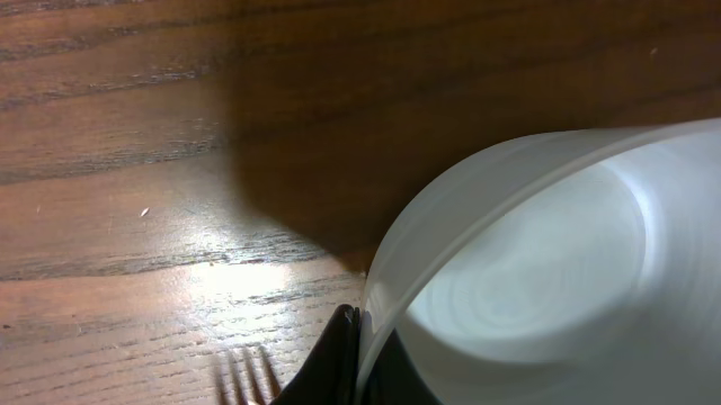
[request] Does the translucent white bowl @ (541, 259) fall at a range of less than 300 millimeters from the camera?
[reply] yes
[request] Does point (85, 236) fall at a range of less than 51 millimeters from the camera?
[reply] no
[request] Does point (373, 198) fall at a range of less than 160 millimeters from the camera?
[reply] yes
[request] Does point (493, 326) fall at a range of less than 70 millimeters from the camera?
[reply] no
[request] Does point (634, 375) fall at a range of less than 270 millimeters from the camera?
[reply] yes
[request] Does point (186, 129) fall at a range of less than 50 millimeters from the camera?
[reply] no
